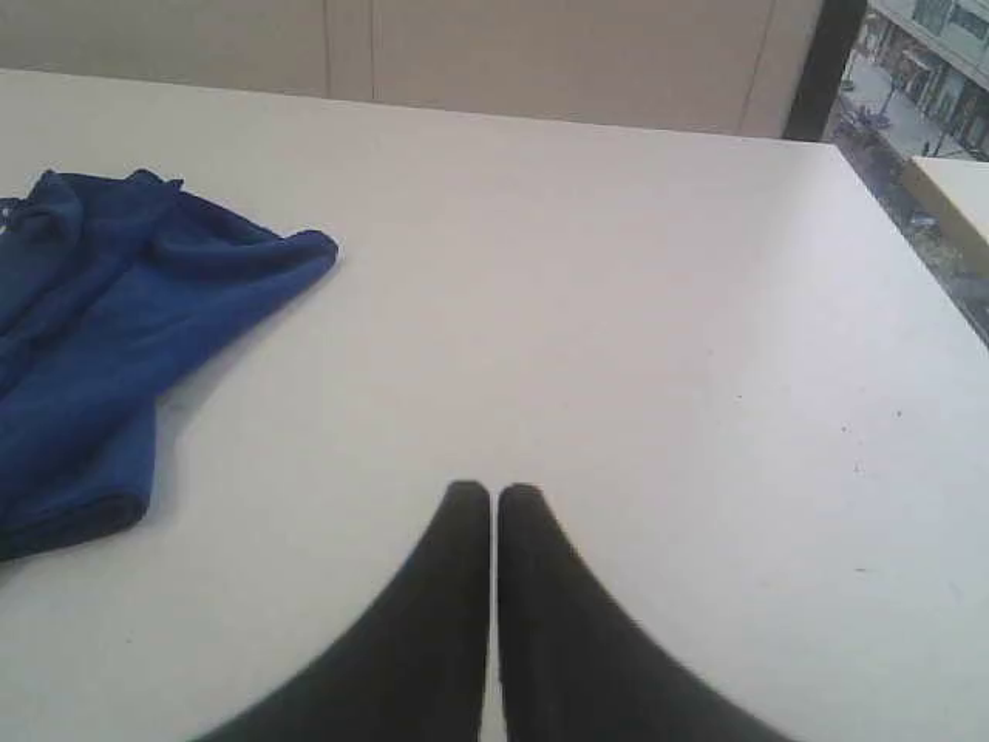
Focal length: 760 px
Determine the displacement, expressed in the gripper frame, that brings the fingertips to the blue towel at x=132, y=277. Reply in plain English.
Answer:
The gripper should go 19.5 cm left, 4.4 cm down and 31.0 cm forward.
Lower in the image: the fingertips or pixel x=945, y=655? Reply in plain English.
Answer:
In the image, pixel x=945, y=655 appears lower than the fingertips.
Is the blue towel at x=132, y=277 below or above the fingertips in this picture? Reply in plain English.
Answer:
In the picture, the blue towel at x=132, y=277 is above the fingertips.
